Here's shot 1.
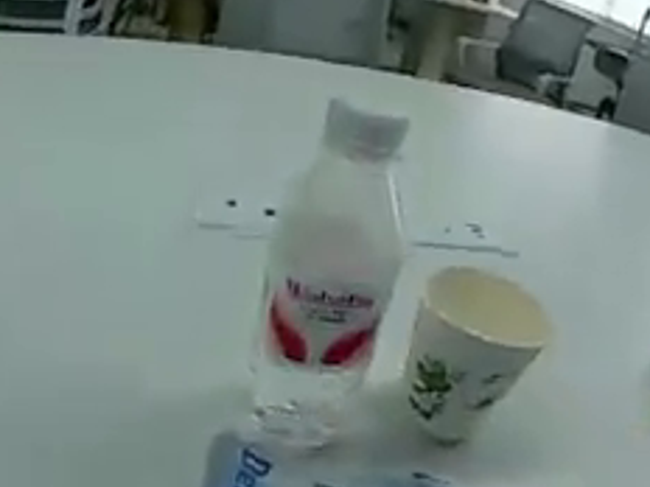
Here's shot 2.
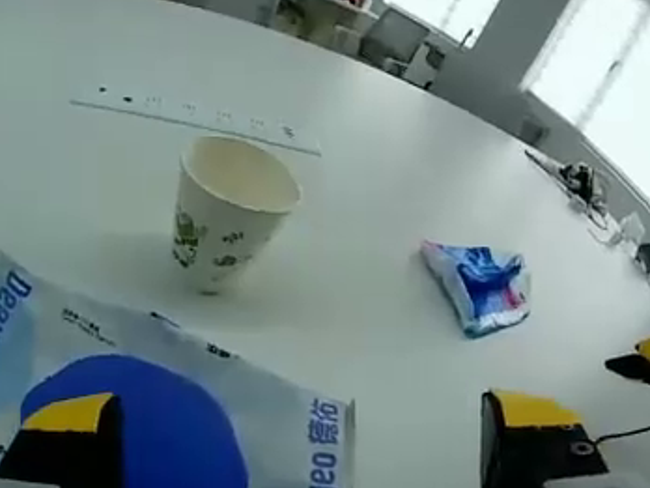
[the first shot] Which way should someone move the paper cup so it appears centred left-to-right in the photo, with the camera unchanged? Left
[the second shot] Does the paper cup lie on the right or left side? Left
